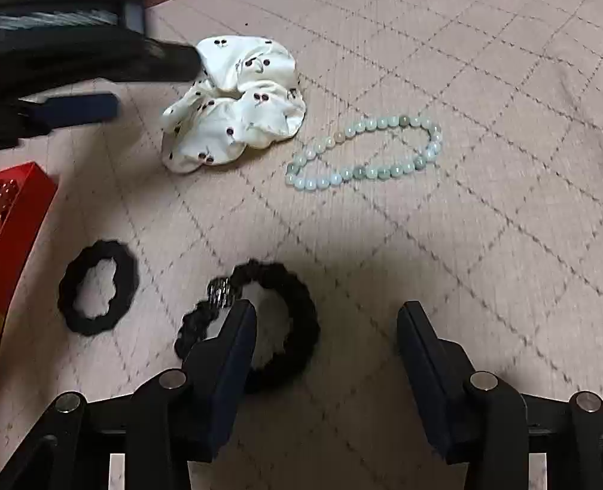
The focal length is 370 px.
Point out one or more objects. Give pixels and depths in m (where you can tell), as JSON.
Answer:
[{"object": "plain black elastic hair ring", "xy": [97, 295]}, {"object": "pink quilted cushion", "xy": [541, 219], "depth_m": 0.123}, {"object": "metal charm", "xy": [223, 291], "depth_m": 0.148}, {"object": "pale green bead bracelet", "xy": [368, 154]}]

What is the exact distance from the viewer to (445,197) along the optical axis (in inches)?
5.60

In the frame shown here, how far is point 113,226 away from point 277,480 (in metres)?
0.164

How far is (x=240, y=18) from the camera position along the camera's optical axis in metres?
0.281

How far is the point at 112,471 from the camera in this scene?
0.126 meters

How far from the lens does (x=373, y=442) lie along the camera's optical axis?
10.9 centimetres

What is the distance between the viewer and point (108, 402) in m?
0.077

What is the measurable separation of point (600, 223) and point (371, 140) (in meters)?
0.112

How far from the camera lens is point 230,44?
0.180 meters

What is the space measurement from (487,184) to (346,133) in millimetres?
71

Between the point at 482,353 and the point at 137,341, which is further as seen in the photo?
the point at 137,341

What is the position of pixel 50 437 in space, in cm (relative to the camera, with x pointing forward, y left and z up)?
(5.7, 5.4, -4.2)

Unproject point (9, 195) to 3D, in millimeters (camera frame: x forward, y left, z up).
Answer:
(228, 239, 33)

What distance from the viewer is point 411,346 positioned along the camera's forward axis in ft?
0.324

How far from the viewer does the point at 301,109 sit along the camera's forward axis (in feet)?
0.603

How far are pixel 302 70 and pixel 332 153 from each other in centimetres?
7.6

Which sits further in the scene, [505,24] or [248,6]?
[248,6]

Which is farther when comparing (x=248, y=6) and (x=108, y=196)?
(x=248, y=6)
